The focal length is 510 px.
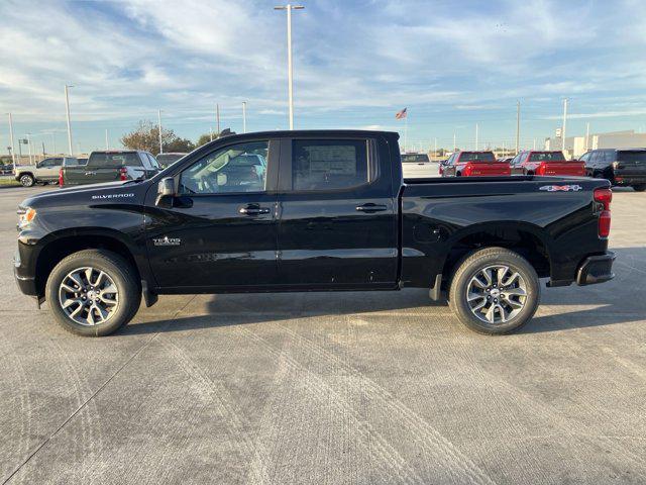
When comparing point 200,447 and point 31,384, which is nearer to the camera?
point 200,447

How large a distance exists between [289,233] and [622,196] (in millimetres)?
18582

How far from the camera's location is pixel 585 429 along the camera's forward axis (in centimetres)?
312

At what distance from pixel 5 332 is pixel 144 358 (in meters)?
1.69

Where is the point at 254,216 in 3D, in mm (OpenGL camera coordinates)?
(-616, 233, -4602)

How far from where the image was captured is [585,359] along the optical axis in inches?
165

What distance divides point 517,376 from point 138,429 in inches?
107

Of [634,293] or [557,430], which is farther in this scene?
[634,293]

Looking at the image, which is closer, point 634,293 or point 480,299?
point 480,299

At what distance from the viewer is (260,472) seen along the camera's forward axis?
2.72 metres

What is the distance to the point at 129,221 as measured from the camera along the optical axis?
181 inches

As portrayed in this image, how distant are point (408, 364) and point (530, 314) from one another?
1.41 meters

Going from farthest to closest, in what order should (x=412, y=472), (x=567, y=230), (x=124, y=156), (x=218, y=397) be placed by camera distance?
(x=124, y=156) → (x=567, y=230) → (x=218, y=397) → (x=412, y=472)

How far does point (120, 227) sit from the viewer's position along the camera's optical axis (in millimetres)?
4605

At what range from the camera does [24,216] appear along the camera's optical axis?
466 centimetres

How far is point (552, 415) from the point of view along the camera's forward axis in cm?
329

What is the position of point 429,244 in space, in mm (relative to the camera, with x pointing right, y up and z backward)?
(982, -14, -4691)

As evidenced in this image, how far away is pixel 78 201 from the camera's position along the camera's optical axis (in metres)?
4.60

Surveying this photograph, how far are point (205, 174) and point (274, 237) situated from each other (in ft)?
2.86

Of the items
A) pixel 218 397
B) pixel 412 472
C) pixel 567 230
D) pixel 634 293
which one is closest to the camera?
pixel 412 472

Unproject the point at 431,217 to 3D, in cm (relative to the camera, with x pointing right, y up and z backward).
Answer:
(99, 23, -464)

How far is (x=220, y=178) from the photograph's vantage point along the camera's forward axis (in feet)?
15.5

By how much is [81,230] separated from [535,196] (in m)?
4.14
